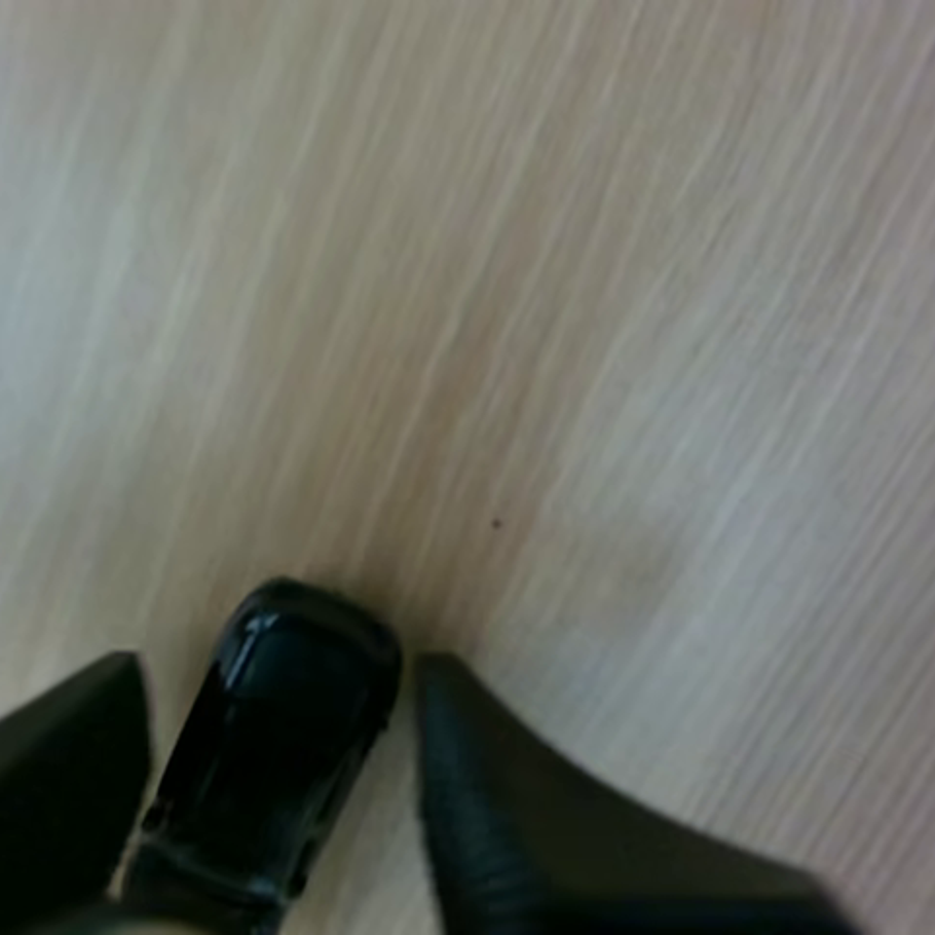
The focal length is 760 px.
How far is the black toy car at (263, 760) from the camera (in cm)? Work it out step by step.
True size ~ 2.7 cm
Edges: (183, 726), (346, 796)
Size in pixels = sqrt((346 - 183)**2 + (796 - 726)**2) = 177 px
Distance from the camera = focal length * true size / size in pixels = 760 * 2.7 / 177 = 11.6 cm
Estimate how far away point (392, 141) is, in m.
0.111
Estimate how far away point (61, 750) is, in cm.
8.5
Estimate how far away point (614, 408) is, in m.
0.116
